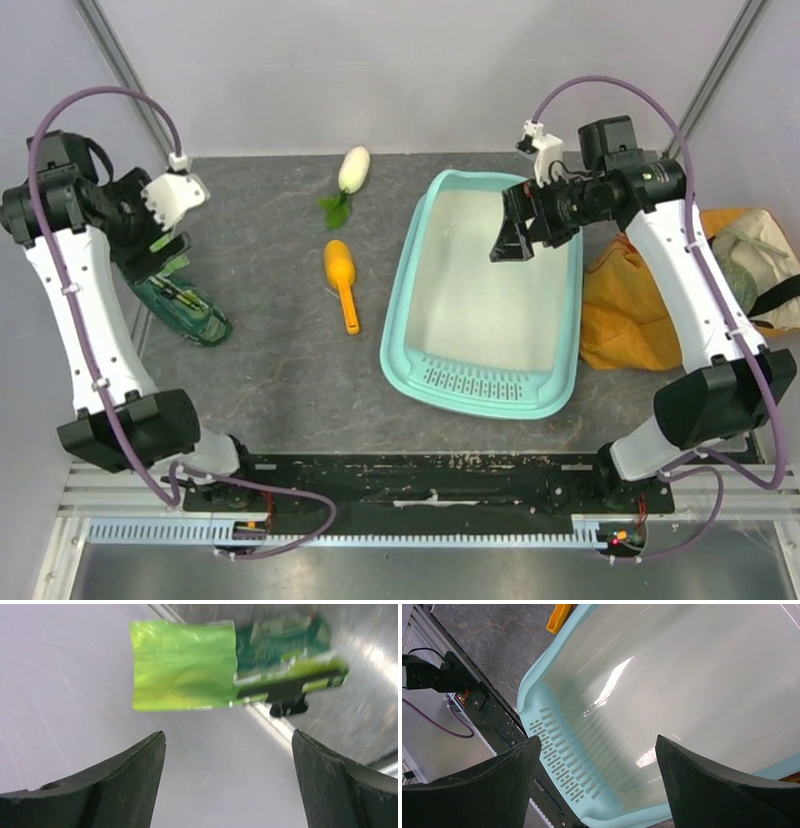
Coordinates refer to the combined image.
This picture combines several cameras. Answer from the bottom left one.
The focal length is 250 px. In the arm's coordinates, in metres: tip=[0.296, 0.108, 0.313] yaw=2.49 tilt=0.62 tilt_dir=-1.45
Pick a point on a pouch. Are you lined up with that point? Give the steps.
Pouch: pixel (214, 663)
Going straight down, the gripper lands at: (285, 674)
Gap right in the image ≈ -0.085 m
Gap up in the image ≈ -0.002 m
Image right, in the arm's axes = (cos(yaw), sin(yaw)) = (cos(2.49), sin(2.49)) = (-0.795, 0.606)
Image up, in the arm's axes = (-sin(yaw), cos(yaw)) = (-0.606, -0.795)
Move = gap right × image right + gap up × image up = -0.085 × (-0.795, 0.606) + (-0.002) × (-0.606, -0.795) = (0.069, -0.050) m
New position = tip + move = (0.296, 0.108) + (0.069, -0.050) = (0.365, 0.058) m
Length of the move = √(0.069² + (-0.050)²) = 0.085 m
Lined up (within 0.02 m)? 0.085 ≥ 0.02, so no
